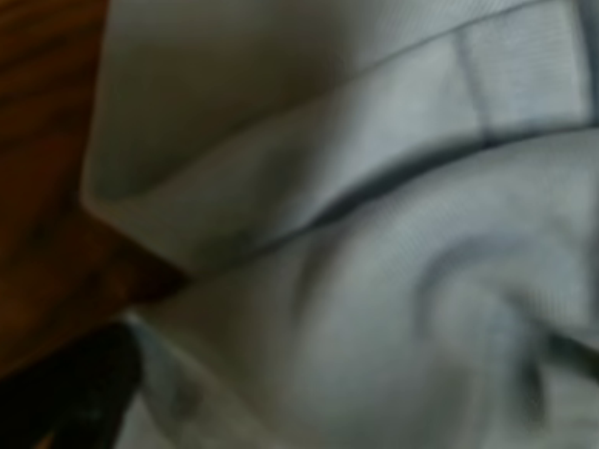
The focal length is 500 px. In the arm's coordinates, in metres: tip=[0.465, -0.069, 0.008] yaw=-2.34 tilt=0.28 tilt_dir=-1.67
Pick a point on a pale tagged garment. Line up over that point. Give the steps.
Pale tagged garment: at (478, 143)
Going straight down, the gripper lands at: (370, 350)
Offset right in the image ≈ 0.022 m
Offset up in the image ≈ 0.038 m
Image right, in the arm's axes = (cos(yaw), sin(yaw)) = (cos(-2.34), sin(-2.34)) = (-0.696, -0.718)
Image up, in the arm's axes = (-sin(yaw), cos(yaw)) = (0.718, -0.696)
Move = offset right × image right + offset up × image up = 0.022 × (-0.696, -0.718) + 0.038 × (0.718, -0.696) = (0.012, -0.042) m
Goal = tip + move = (0.465, -0.069) + (0.012, -0.042) = (0.477, -0.111) m
Length of the move = √(0.012² + (-0.042)²) = 0.044 m
Lined up before the move (within 0.02 m)? 0.044 ≥ 0.02, so no
